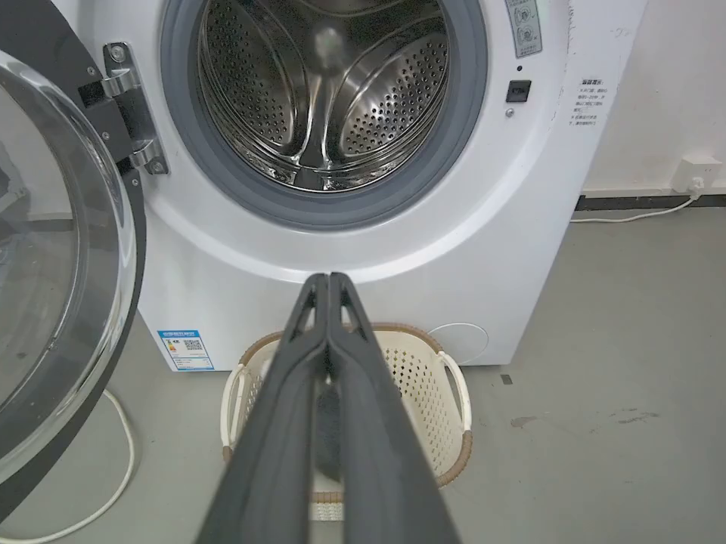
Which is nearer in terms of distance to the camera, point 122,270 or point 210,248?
point 122,270

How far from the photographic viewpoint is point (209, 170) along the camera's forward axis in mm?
427

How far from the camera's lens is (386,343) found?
58.4 cm

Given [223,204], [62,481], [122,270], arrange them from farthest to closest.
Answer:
[62,481], [223,204], [122,270]

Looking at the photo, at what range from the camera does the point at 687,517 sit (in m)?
0.51

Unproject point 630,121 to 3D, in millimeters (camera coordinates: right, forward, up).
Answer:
(673, 938, 381)

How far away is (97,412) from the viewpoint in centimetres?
62.0

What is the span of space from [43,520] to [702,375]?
43.96 inches

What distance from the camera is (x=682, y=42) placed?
823mm

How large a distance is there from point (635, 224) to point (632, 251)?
0.14 m

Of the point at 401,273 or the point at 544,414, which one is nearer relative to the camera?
the point at 401,273

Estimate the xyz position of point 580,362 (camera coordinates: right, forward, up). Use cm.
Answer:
(40.4, 70.9, -17.0)

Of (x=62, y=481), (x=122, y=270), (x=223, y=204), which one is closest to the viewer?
(x=122, y=270)

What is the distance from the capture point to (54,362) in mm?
298

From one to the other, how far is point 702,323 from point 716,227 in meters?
0.44

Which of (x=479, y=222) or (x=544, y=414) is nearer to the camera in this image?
(x=479, y=222)

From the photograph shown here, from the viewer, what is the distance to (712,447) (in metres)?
0.58

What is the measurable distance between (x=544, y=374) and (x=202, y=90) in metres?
0.71

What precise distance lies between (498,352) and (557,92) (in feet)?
1.37

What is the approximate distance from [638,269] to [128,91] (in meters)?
1.07

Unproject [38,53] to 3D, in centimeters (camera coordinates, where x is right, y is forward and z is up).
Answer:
(-25.4, 25.5, 17.2)

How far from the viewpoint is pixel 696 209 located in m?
1.10

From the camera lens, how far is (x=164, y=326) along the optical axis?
571 mm
